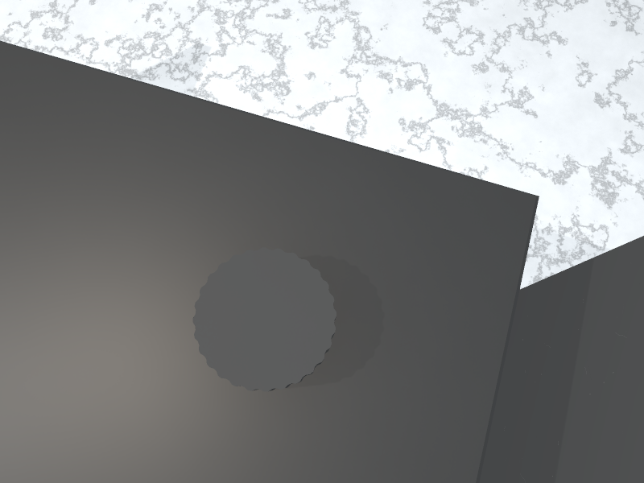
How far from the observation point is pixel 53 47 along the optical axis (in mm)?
1135

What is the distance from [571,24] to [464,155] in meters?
0.424

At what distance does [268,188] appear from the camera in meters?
0.235

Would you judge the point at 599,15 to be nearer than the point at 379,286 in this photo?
No

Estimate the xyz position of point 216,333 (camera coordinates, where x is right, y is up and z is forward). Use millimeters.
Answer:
(-40, -35, 193)

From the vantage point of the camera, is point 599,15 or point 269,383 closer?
point 269,383

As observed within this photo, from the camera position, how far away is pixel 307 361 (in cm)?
19.1

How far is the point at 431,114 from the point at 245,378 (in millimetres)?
1008

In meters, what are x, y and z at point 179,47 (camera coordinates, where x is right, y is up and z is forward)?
(-0.316, 0.432, 1.140)

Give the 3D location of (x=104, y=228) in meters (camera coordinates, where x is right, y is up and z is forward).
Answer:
(-0.097, 0.006, 0.229)

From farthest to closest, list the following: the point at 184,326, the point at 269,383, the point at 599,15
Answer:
the point at 599,15, the point at 184,326, the point at 269,383

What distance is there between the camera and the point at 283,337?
193 millimetres

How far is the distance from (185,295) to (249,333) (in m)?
0.044

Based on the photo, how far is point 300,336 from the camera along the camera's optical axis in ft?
0.634

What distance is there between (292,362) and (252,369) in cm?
1.5

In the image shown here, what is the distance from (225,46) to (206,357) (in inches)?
42.46

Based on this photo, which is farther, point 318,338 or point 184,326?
point 184,326

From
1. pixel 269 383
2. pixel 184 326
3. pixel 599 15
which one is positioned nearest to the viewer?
pixel 269 383

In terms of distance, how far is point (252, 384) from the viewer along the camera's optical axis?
0.189 m

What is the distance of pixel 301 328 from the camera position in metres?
0.194

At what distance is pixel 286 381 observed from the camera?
0.189m

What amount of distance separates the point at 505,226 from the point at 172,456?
172mm

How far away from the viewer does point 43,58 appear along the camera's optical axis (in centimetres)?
25.0
